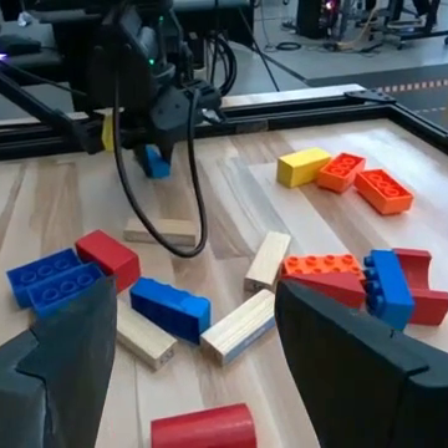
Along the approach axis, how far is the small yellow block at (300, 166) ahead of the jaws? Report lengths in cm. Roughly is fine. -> Approx. 39 centimetres.
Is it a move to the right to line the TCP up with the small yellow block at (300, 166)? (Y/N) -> Y.
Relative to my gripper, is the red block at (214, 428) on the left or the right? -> Right.
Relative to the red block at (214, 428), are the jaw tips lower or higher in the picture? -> Higher.
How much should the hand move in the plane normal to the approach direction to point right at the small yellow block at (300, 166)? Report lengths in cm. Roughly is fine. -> Right by 15 centimetres, down by 5 centimetres.
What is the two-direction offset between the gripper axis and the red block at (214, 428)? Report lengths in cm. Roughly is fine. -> Right by 2 centimetres, down by 14 centimetres.
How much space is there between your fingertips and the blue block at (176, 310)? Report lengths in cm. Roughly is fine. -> Approx. 21 centimetres.
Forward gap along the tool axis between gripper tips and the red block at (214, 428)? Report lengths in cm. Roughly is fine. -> Approx. 9 centimetres.
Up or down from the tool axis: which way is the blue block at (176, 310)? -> Down.
